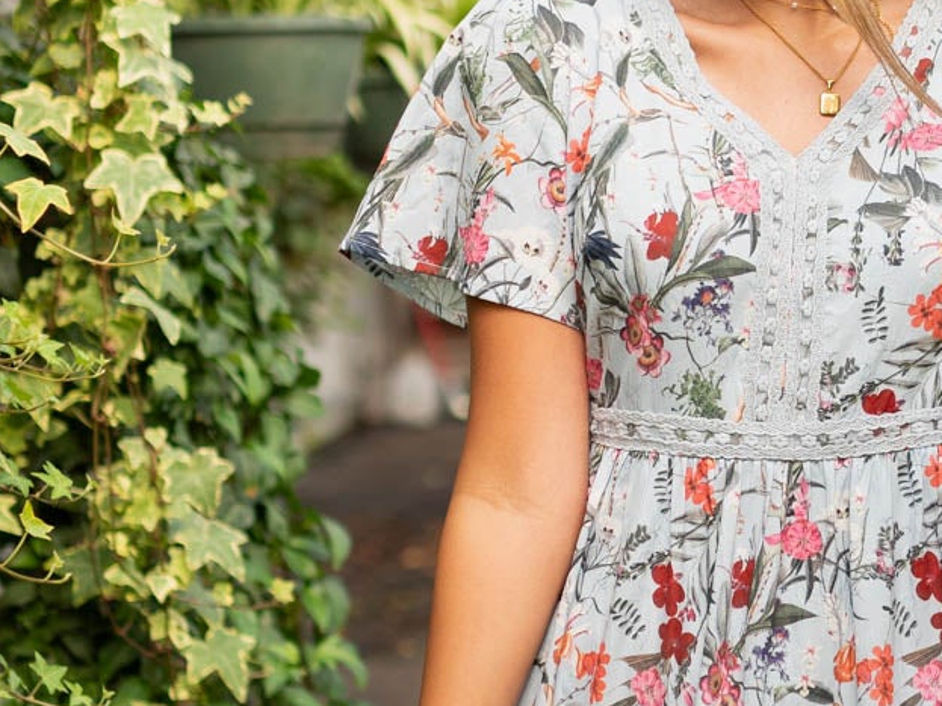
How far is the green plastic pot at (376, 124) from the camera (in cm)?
417.6
